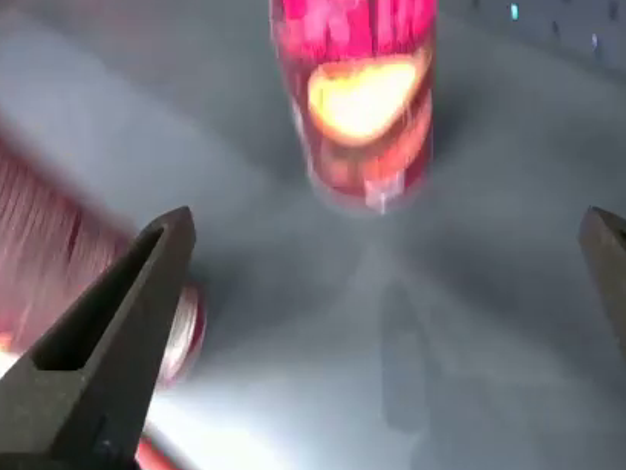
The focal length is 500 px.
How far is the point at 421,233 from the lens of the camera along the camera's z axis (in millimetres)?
249

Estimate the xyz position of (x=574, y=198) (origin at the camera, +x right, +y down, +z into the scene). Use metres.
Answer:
(0.131, -0.018, 0.243)

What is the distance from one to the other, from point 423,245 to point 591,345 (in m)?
0.09

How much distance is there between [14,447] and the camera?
67 mm

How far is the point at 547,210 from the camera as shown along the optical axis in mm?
243

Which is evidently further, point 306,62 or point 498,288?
point 498,288

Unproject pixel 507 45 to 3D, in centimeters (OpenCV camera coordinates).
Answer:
(11.4, -11.1, 29.0)

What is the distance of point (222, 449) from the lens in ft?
0.72

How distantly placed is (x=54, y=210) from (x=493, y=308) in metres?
0.18

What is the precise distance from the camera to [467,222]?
247 millimetres

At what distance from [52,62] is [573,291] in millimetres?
350

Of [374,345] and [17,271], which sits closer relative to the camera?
[17,271]

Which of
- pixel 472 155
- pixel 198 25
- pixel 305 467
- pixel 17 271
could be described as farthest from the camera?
pixel 198 25

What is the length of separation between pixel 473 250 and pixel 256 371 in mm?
118

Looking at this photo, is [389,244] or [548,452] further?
[389,244]

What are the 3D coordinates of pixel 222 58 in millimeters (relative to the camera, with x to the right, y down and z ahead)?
(-57, -112, 326)

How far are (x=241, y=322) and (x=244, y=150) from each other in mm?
101

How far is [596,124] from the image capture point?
259 mm

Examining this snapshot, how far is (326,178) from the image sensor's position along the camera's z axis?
24.5 cm

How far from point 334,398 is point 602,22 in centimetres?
23.5

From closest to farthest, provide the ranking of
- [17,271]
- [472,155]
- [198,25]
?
[17,271], [472,155], [198,25]

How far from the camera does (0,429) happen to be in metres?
0.07

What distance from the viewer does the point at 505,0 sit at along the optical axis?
275 mm
